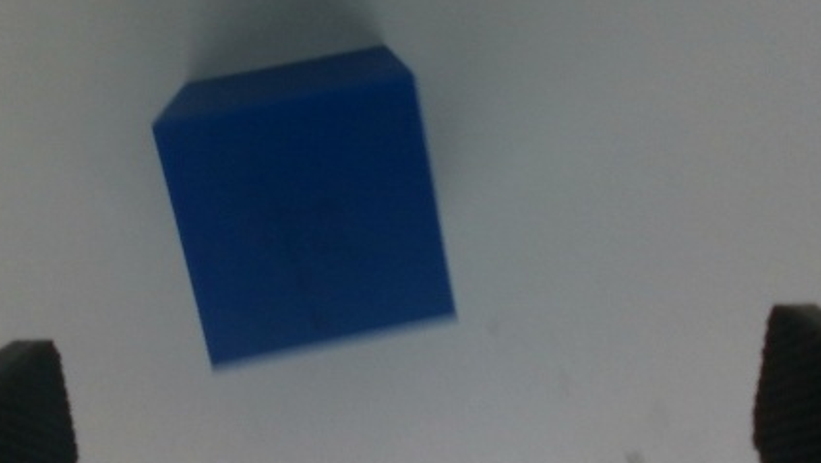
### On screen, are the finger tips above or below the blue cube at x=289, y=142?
In the photo, the finger tips are below the blue cube at x=289, y=142.

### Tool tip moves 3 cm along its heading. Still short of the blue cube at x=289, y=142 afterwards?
Yes.

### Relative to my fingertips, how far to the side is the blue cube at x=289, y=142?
I'd say 0.8 in left.

